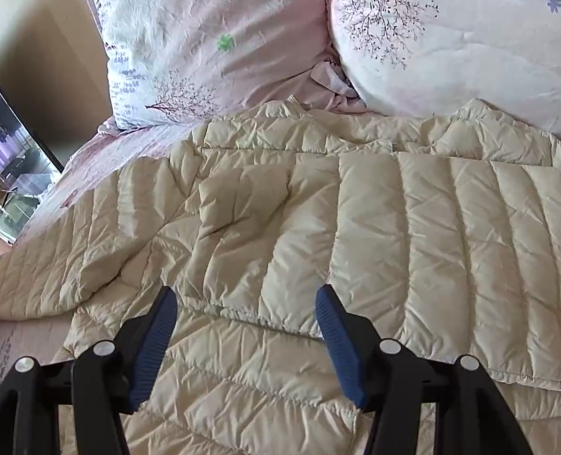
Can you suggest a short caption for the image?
Robot grippers over beige quilted fabric

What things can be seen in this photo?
A beige quilted cover or garment, floral pillows, part of a bed, a dark glossy object at the left, and two black and blue grippers are in view.

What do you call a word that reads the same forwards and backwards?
It is called a palindrome.

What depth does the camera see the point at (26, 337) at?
223 mm

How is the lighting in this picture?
The lighting is soft and fairly even, with a darker area in the upper left corner.

